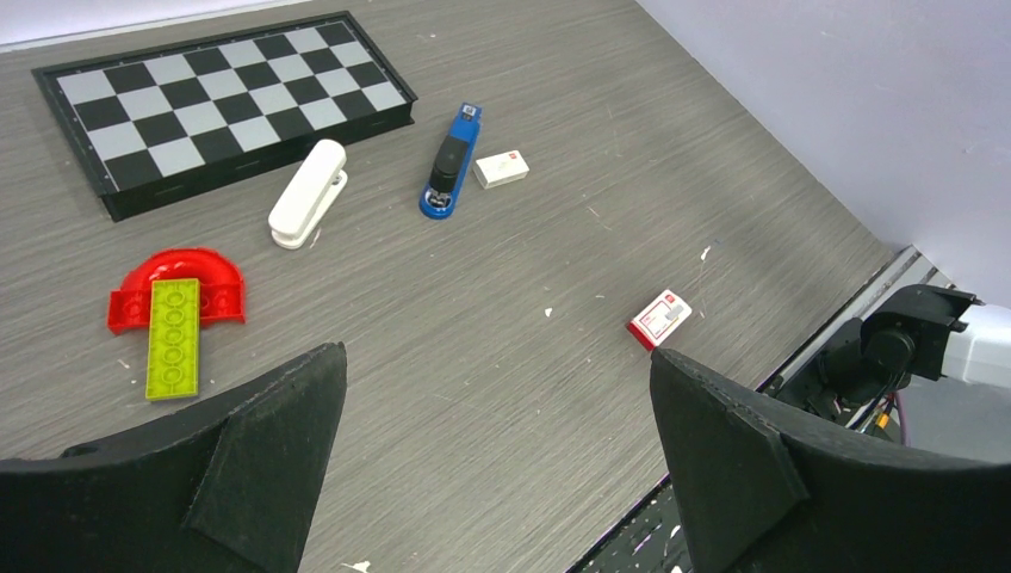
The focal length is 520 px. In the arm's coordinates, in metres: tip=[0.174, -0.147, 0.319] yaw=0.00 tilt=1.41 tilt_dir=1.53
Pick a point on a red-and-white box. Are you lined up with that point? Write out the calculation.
Red-and-white box: pixel (655, 322)
Spot straight below the gripper: (403, 504)
Offset right in the picture ≈ 0.240 m
Offset up in the picture ≈ 0.183 m
Picture right, in the arm's axes = (cos(yaw), sin(yaw)) = (cos(0.00), sin(0.00)) = (1.000, 0.000)
Picture up, in the arm's axes = (-sin(yaw), cos(yaw)) = (0.000, 1.000)
Move = offset right * picture right + offset up * picture up = 0.240 * (1.000, 0.000) + 0.183 * (0.000, 1.000) = (0.240, 0.183) m
Target = tip + move = (0.174, -0.147) + (0.240, 0.183) = (0.414, 0.036) m
Distance to move = sqrt(0.240^2 + 0.183^2) = 0.302 m
Lined up (within 0.02 m)? 0.302 >= 0.02, so no
